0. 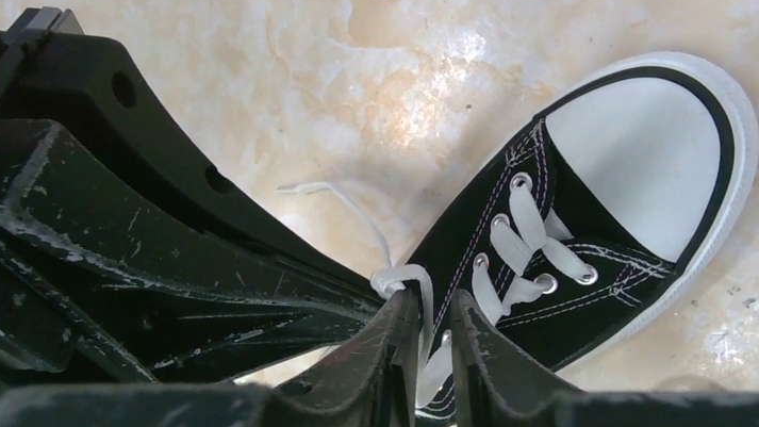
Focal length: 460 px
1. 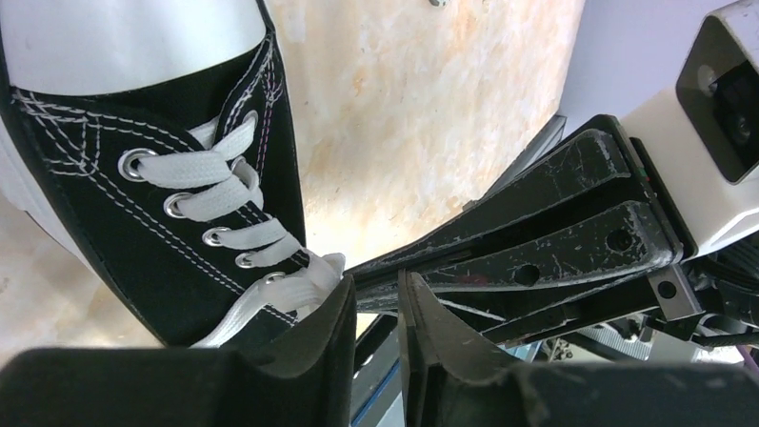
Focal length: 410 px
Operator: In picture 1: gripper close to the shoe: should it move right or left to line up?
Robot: left
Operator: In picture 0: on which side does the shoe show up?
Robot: right
